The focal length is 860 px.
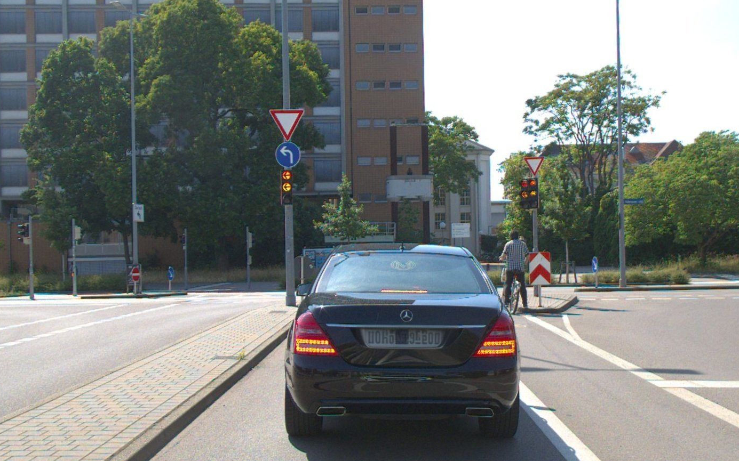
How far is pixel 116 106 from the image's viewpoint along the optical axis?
57.4m

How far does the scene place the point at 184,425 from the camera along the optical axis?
7.10 meters

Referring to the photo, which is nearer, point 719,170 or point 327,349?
point 327,349

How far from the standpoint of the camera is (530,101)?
247ft

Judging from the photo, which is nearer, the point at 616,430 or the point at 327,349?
the point at 327,349

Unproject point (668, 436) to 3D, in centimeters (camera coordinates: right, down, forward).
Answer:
(243, 159, 688)

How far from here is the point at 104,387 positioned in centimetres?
862

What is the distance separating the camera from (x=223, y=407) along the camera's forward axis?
8.17 meters

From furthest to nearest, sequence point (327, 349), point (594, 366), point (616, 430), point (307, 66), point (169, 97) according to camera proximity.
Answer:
point (307, 66) > point (169, 97) > point (594, 366) > point (616, 430) > point (327, 349)

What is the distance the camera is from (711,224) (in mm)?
59883

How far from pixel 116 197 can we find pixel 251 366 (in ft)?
157

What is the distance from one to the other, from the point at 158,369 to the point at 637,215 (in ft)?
153

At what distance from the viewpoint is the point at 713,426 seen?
7327 millimetres

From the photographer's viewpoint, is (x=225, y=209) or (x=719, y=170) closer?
(x=719, y=170)

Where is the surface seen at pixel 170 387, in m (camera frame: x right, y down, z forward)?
(-1.98, 1.49, 8.64)

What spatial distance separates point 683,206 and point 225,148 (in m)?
29.6

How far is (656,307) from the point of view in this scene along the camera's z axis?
2087cm

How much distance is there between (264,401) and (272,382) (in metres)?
1.08

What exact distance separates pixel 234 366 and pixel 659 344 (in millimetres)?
7105

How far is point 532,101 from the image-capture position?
75.5 metres

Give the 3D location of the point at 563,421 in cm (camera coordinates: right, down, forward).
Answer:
(171, 161, 755)

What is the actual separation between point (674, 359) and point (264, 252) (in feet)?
186

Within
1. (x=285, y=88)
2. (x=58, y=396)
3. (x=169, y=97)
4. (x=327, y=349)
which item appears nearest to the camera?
(x=327, y=349)
